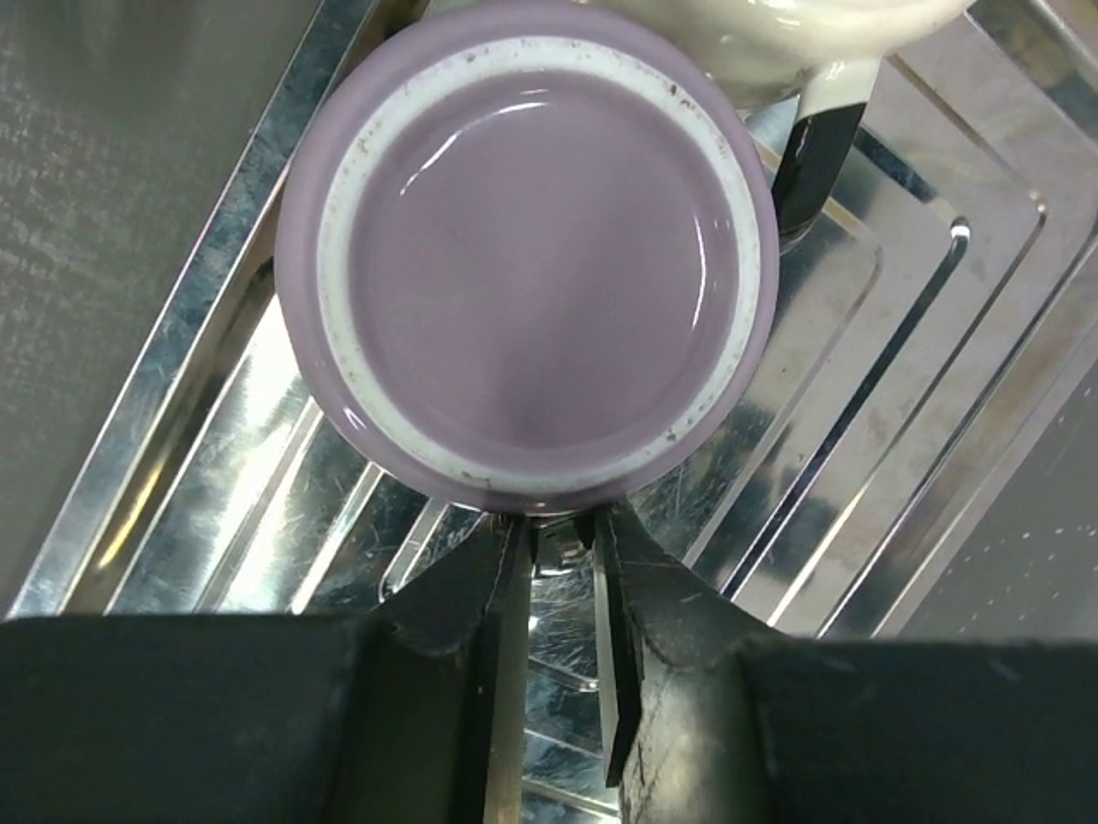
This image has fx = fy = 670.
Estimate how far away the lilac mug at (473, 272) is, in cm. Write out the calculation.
Physical size ≈ 7.9 cm
Opposite edges: (286, 323), (768, 192)
Apparent size = √((768 - 286)² + (323 - 192)²) = 499 px
Depth = focal length × physical size / apparent size = 670 × 7.9 / 499 = 10.6 cm
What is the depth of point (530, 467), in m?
0.11
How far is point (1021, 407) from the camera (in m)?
0.24
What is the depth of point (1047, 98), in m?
0.21
